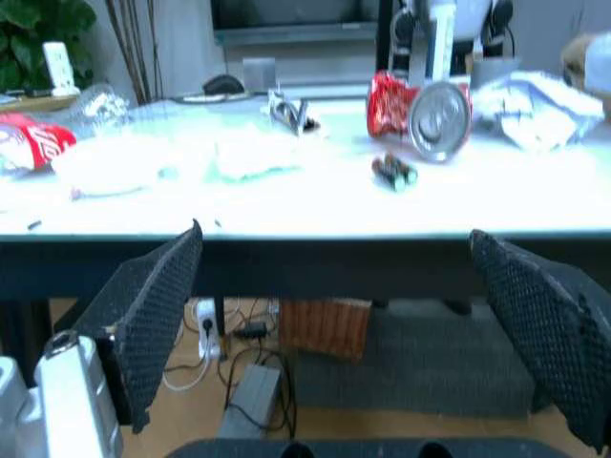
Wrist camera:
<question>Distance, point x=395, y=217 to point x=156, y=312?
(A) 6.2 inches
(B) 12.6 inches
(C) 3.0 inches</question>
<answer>A</answer>
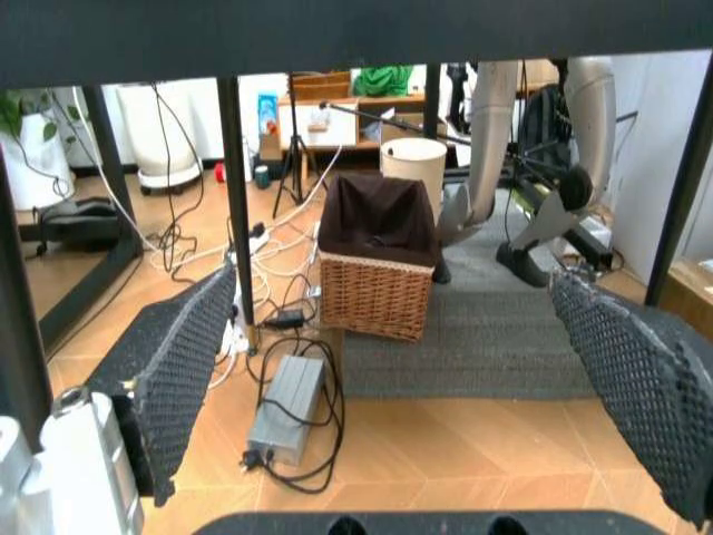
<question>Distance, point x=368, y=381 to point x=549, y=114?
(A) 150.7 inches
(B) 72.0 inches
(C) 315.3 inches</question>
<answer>B</answer>
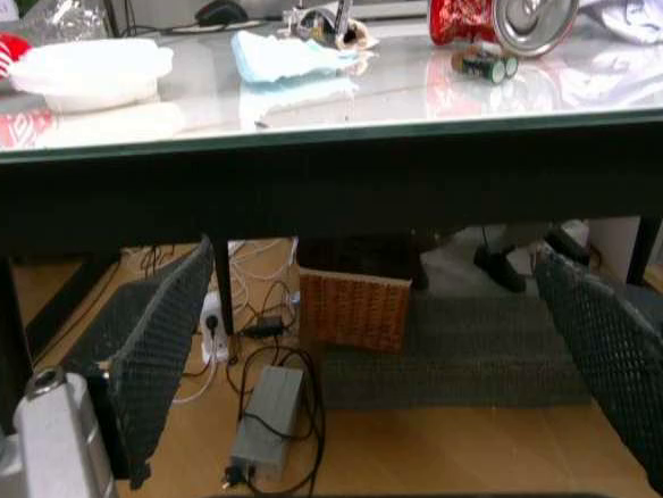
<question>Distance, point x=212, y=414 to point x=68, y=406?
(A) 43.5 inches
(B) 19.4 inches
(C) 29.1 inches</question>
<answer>A</answer>
